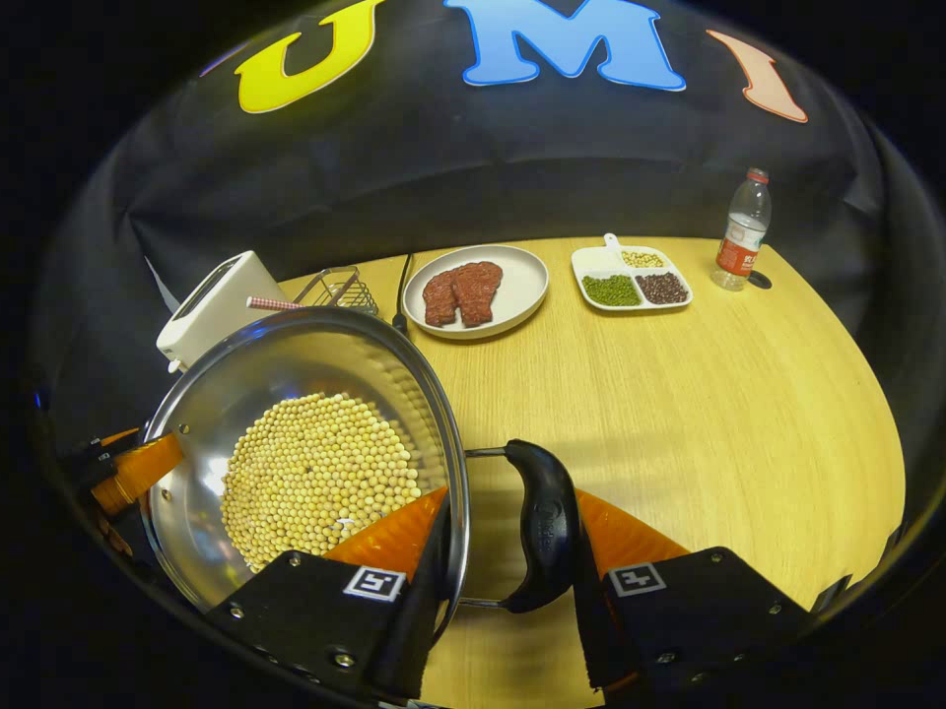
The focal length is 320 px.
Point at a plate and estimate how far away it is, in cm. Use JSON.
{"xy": [525, 274], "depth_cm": 46.0}
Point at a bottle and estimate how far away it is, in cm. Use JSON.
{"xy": [736, 252], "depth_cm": 33.6}
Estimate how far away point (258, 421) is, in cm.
20.7
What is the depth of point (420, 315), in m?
0.42
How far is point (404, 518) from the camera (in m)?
0.10
